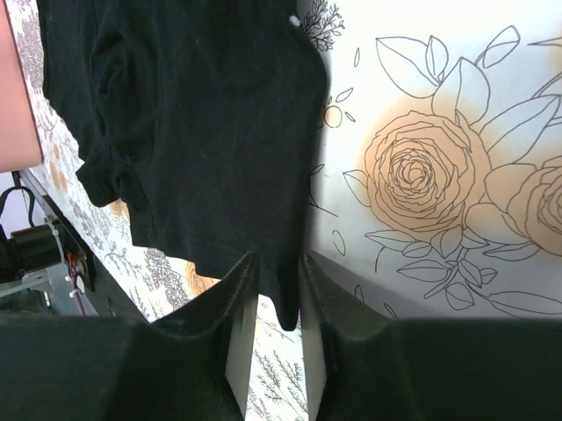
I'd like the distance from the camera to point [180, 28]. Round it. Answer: 6 inches.
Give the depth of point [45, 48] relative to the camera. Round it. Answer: 13 inches.
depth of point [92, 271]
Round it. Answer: 18 inches.
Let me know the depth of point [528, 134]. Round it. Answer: 3 inches.
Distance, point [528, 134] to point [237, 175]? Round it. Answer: 5 inches.
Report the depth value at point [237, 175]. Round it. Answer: 7 inches.
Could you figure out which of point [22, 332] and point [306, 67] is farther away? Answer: Point [306, 67].
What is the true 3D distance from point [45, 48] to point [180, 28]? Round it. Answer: 10 inches.
